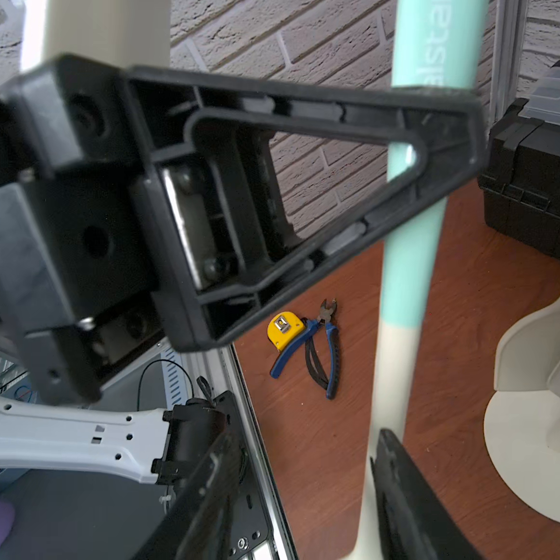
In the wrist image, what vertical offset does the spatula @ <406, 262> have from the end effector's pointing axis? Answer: up 5.3 cm
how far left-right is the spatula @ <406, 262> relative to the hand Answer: right 2.4 cm
